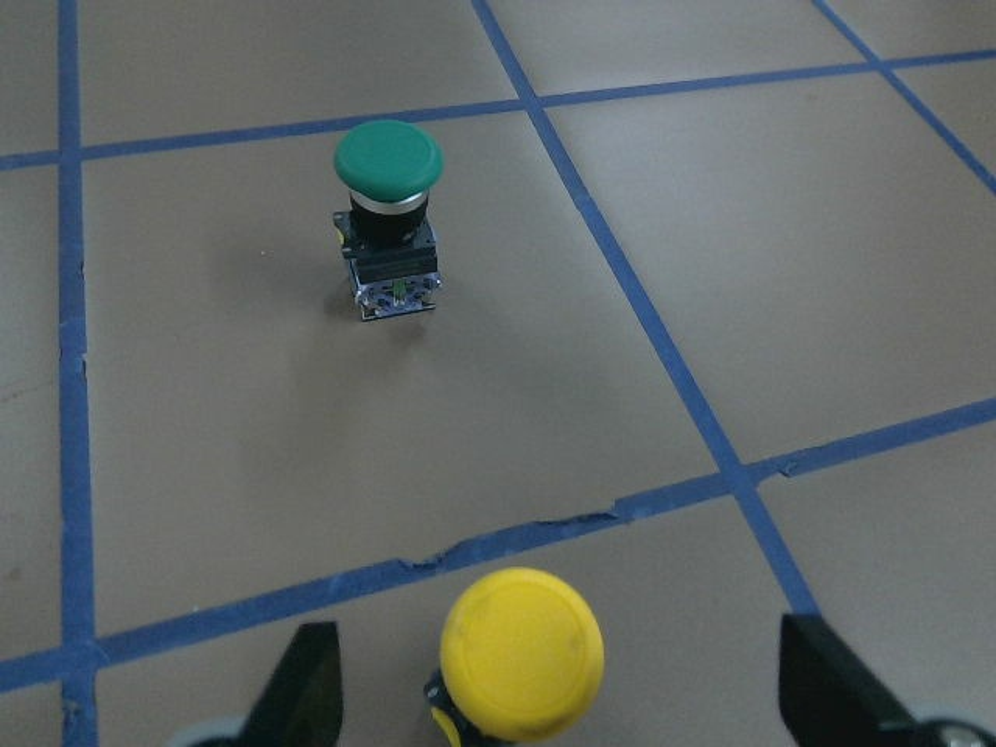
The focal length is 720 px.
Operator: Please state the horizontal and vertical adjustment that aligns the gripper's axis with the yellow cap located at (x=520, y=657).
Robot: 0.8 centimeters to the left / 0.8 centimeters down
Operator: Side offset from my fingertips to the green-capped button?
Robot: 5.2 centimeters to the left
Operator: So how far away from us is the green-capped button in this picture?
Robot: 25.6 centimeters
